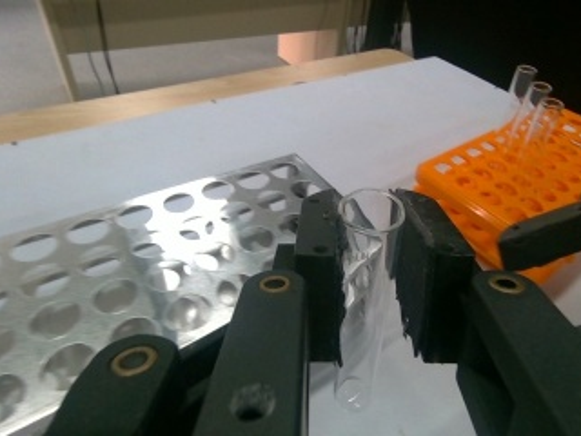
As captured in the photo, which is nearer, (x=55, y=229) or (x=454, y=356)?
(x=454, y=356)

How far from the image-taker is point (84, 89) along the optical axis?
1524 mm

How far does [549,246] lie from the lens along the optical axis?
163 mm

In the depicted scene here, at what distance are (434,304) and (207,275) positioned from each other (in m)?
0.13

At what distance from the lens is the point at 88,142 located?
39.7 cm

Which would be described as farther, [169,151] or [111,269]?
[169,151]

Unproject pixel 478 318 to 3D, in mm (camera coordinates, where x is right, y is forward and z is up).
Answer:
(34, 68, -18)

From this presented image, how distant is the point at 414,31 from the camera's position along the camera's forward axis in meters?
1.43

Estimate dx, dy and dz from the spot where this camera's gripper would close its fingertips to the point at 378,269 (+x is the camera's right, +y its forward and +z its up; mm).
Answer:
(2, -13, -11)

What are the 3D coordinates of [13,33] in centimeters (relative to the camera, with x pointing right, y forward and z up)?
(-158.1, 239.8, 105.9)

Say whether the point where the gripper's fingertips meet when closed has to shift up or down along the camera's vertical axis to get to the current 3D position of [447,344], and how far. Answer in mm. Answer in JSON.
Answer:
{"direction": "down", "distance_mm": 25}

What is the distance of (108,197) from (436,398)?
0.29 metres

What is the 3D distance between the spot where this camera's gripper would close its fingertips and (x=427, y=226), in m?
0.03

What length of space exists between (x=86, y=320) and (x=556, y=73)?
3.961 feet

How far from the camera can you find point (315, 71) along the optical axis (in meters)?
0.61

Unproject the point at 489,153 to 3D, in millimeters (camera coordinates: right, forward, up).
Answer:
(177, 335, 57)

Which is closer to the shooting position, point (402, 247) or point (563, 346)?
point (563, 346)

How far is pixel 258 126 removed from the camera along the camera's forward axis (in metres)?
0.44

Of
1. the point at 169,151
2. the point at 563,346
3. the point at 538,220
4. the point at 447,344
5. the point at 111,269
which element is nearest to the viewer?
the point at 563,346

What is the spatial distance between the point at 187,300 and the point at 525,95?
0.943 feet

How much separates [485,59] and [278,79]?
915mm

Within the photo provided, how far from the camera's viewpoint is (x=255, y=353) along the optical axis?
5.8 cm

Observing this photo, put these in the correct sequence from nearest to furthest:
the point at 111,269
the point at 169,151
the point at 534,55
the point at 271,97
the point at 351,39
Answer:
the point at 111,269 < the point at 169,151 < the point at 271,97 < the point at 534,55 < the point at 351,39

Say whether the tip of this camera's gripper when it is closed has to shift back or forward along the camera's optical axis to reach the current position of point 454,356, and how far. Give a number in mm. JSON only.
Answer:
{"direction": "back", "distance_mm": 28}

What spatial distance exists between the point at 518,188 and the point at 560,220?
0.505 ft

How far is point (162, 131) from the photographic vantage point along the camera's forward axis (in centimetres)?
41.7

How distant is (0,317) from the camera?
0.17 meters
